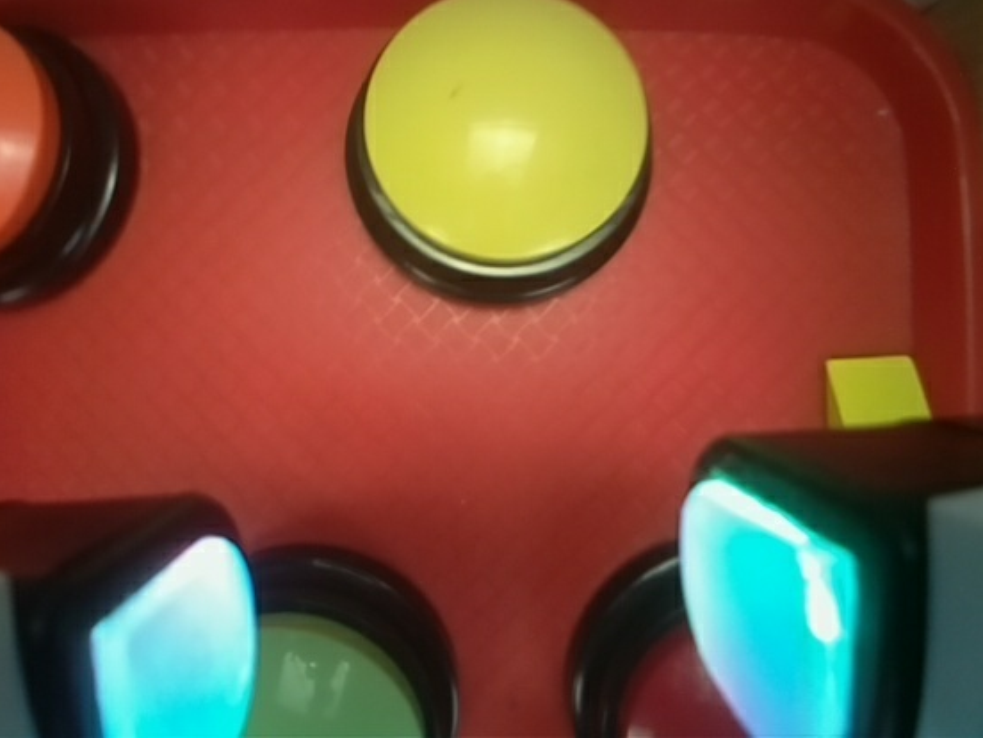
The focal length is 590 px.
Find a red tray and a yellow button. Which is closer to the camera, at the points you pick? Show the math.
Red tray: pixel (244, 359), depth ≈ 17.4 cm
Yellow button: pixel (506, 122), depth ≈ 13.9 cm
Compare the depths: 13.9 < 17.4
Answer: yellow button
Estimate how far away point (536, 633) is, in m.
0.171
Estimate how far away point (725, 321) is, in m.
0.176
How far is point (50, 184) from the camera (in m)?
0.149
